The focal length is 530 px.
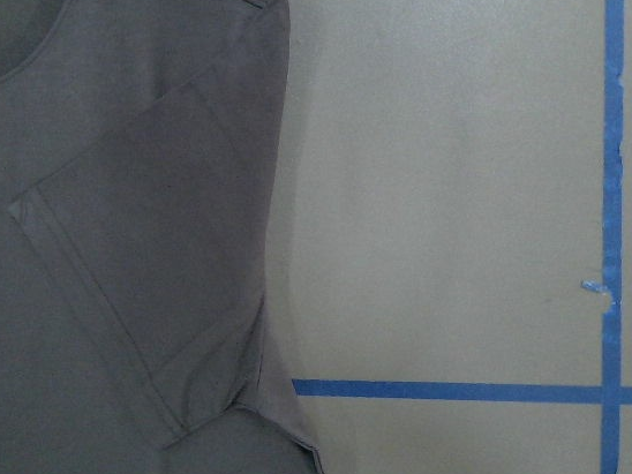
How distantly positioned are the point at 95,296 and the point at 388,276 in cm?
17.5

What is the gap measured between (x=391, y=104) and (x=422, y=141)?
0.091 feet

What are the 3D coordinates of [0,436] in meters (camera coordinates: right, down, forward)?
(-0.195, 0.123, 0.325)

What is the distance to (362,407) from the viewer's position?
1.020 ft

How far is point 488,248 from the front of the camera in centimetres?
30.3

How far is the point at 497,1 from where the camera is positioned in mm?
300

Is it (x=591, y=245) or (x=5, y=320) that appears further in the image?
(x=5, y=320)

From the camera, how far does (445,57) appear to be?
0.995ft

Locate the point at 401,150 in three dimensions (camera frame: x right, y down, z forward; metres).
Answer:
(0.049, -0.050, 0.306)

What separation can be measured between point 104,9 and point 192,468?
28.0 centimetres

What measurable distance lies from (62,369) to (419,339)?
214 millimetres

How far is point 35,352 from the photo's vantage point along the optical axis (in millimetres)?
323

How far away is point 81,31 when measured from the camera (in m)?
0.32

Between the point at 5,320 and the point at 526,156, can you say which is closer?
the point at 526,156

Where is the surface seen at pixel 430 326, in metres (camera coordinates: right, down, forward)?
(0.065, 0.051, 0.307)

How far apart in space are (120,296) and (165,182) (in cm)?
7.3

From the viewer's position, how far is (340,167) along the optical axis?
0.31m

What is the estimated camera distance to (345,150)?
30.9 centimetres

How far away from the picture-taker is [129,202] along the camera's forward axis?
0.32 meters

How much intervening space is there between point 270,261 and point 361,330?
0.07 metres
